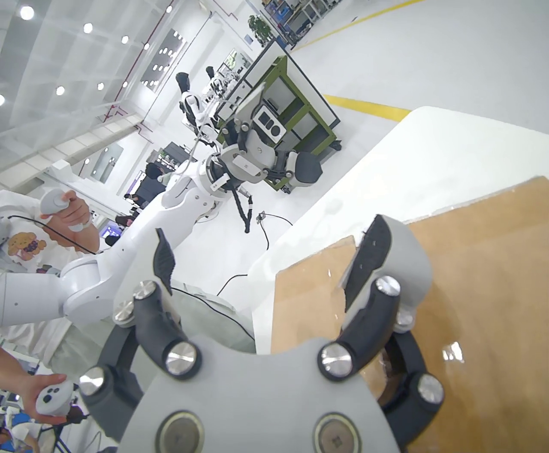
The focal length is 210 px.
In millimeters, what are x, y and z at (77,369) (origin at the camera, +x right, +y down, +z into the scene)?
(-463, 372, 457)

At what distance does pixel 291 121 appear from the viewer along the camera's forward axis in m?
1.419

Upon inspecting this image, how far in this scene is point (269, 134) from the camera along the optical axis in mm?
363

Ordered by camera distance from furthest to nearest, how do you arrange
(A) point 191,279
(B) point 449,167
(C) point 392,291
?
(A) point 191,279 → (B) point 449,167 → (C) point 392,291

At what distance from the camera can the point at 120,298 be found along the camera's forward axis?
0.080 meters

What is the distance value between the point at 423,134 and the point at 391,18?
2.796 meters

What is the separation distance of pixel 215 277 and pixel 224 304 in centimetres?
136.8

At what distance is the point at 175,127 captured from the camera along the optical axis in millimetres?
5504

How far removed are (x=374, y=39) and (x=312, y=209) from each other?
2637 millimetres

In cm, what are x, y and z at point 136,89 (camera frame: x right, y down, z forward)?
(-354.1, -349.6, 536.1)

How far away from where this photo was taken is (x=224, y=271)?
1973 millimetres

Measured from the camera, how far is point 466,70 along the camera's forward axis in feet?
3.317

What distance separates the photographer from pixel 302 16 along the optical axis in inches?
172.84

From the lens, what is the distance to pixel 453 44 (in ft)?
3.831

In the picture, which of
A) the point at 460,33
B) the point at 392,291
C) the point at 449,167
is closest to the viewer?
the point at 392,291

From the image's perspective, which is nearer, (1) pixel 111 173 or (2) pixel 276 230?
(2) pixel 276 230

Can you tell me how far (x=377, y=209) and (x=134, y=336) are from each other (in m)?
0.386

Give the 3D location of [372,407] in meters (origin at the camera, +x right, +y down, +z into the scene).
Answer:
(0.027, 0.048, 0.047)

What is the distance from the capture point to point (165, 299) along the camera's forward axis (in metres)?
0.078

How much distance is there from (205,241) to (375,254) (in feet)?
9.382

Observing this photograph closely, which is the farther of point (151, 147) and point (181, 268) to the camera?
point (151, 147)

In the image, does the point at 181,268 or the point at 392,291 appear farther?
the point at 181,268

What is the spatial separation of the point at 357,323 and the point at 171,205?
0.380 m
